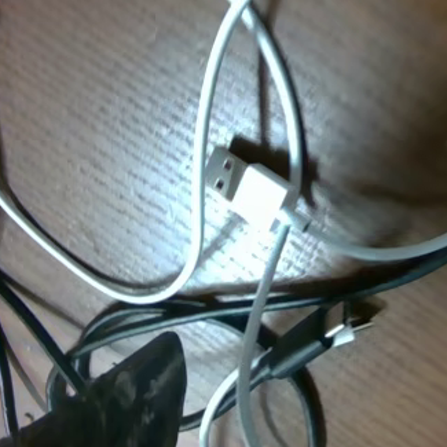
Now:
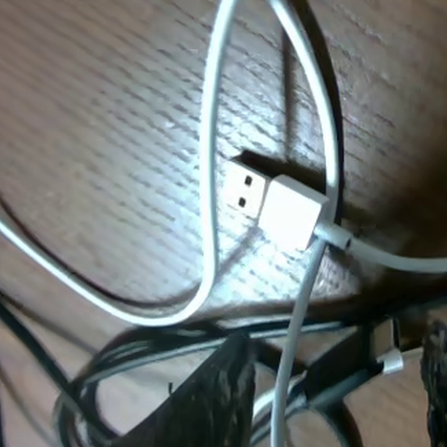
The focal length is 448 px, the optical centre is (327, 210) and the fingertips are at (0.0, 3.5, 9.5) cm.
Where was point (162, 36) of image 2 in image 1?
[163, 57]
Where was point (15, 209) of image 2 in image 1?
[24, 200]
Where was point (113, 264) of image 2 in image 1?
[109, 250]
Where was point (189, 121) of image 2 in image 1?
[182, 128]
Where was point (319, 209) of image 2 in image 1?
[285, 194]
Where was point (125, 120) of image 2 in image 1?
[128, 125]
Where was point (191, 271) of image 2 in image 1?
[179, 258]
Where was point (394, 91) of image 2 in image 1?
[351, 111]
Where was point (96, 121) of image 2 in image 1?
[103, 126]
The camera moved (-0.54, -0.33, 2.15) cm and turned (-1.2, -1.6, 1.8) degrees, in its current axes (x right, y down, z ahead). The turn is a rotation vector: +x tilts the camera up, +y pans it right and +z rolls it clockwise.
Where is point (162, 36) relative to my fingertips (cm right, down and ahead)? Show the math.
Match in image 1: (163, 57)
Lens distortion: small
With the camera's turn undone = (163, 57) rotated by (1.2, 1.6, -1.8) degrees = (171, 53)
Shift in y = 53 - 36 = 17 px
Pixels from centre = 53 - 210 = -157 px
Depth = (focal length * move down - pixels from centre * move ahead) / shift = (448 * (-0.33) - (-157) * 2.15) / 17 = (-147.84 - (-337.55)) / 17 = 189.71 / 17 = 11.2 cm
Right of the camera = (x - centre x) * depth / focal length = (162 - 327) * 11.2 / 448 = -4.1 cm
Down from the camera = (y - centre y) * depth / focal length = (36 - 210) * 11.2 / 448 = -4.3 cm
Offset = (right, down, depth) - fingertips = (-4.1, -4.3, 11.2) - (0.0, 3.5, 9.5) = (-4.1, -7.8, 1.7) cm
Between the fingers? no
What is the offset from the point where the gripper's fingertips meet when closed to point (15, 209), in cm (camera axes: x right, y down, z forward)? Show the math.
Match in image 1: (24, 200)
Lens distortion: small
With the camera's turn undone = (24, 200) rotated by (1.2, 1.6, -1.8) degrees = (41, 200)
Shift in x = 41 - 15 = 26 px
Pixels from centre = 41 - 327 = -286 px
Depth = (focal length * move right - pixels from centre * move ahead) / shift = (448 * (-0.54) - (-286) * 2.15) / 26 = (-241.92 - (-614.9)) / 26 = 372.98 / 26 = 14.3 cm
Right of the camera = (x - centre x) * depth / focal length = (15 - 327) * 14.3 / 448 = -10.0 cm
Down from the camera = (y - centre y) * depth / focal length = (209 - 210) * 14.3 / 448 = 0.0 cm
Offset = (right, down, depth) - fingertips = (-10.0, 0.0, 14.3) - (0.0, 3.5, 9.5) = (-10.0, -3.5, 4.8) cm
Between the fingers? no
